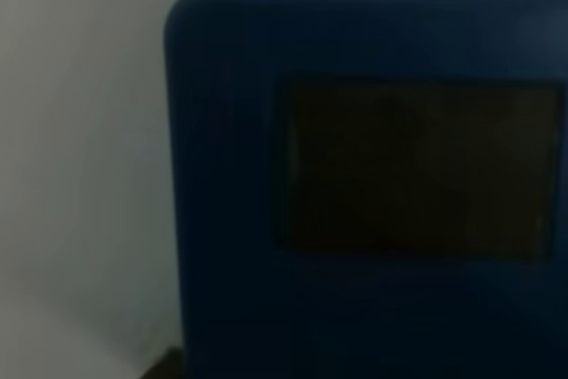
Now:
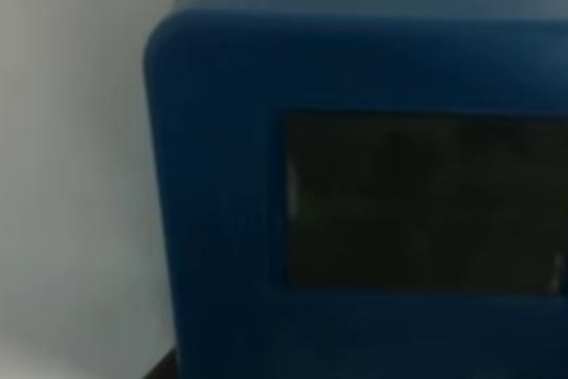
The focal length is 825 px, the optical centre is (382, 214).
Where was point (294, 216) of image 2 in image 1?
moved
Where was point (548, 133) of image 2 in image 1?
moved
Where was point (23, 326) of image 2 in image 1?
out of view
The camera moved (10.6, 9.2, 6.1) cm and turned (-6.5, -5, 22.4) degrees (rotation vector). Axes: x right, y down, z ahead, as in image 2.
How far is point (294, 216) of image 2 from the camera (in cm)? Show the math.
Same point in image 1: it moved, so can't triangulate
Estimated depth: about 8.7 cm
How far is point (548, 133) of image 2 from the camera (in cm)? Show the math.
Same point in image 1: it moved, so can't triangulate
Estimated depth: about 8.3 cm
